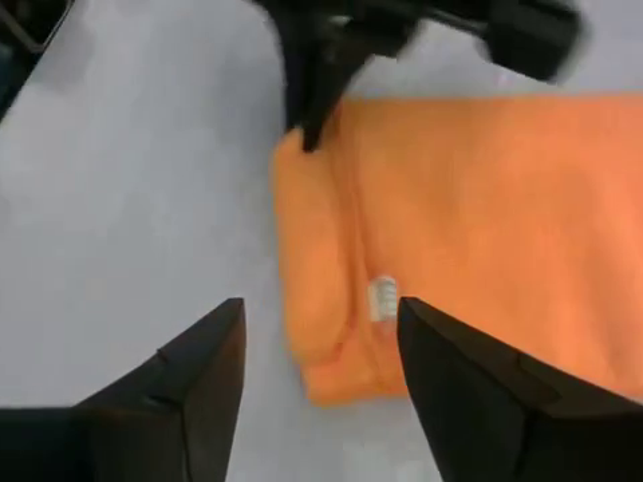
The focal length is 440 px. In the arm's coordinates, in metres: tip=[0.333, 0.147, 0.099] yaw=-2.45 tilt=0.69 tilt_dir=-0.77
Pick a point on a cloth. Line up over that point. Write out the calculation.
Cloth: at (517, 202)
Going straight down, the gripper lands at: (322, 351)
Error right in the image ≈ 0.104 m
Error up in the image ≈ 0.075 m
Image right, in the arm's axes = (cos(yaw), sin(yaw)) = (cos(-2.45), sin(-2.45)) = (-0.770, -0.638)
Image up, in the arm's axes = (-sin(yaw), cos(yaw)) = (0.638, -0.770)
Move = error right · image right + error up · image up = 0.104 · (-0.770, -0.638) + 0.075 · (0.638, -0.770) = (-0.032, -0.124) m
Target = tip + move = (0.333, 0.147) + (-0.032, -0.124) = (0.301, 0.023) m
Distance to move = √((-0.032)² + (-0.124)²) = 0.128 m
Already lined up (within 0.02 m)? 0.128 ≥ 0.02, so no
